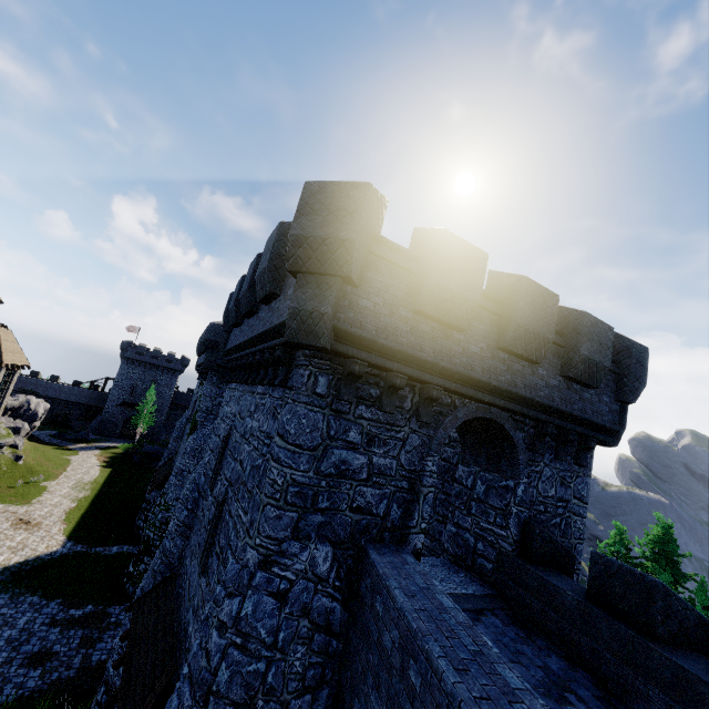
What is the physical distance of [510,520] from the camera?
9125mm

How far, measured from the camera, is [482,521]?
32.2 feet

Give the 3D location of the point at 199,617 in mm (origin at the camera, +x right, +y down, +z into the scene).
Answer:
(-3535, 6019, 8109)

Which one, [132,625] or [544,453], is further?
[132,625]

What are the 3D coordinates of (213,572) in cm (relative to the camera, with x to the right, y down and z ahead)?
(-330, 508, 827)

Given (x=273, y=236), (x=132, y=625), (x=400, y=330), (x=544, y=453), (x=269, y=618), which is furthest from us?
(x=132, y=625)

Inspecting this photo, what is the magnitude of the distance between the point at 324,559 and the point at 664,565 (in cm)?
4307

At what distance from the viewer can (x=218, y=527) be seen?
9078 millimetres

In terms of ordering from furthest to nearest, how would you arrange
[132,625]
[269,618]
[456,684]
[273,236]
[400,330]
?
1. [132,625]
2. [273,236]
3. [400,330]
4. [269,618]
5. [456,684]

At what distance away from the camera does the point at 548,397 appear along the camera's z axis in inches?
367

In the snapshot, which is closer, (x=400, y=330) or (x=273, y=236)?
(x=400, y=330)

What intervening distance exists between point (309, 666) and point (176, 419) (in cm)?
7447

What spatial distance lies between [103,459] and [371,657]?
5467 cm

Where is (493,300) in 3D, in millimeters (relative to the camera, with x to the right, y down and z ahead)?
(3401, -1314, 8672)

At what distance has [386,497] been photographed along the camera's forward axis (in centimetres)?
747

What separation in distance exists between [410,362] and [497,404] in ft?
9.05

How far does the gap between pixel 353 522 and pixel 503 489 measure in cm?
472

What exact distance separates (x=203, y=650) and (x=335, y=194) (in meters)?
8.43

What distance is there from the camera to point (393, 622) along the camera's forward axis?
16.6 feet

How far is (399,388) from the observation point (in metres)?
7.43

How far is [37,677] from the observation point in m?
14.2

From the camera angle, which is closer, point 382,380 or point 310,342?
point 310,342

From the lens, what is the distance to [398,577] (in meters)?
5.80
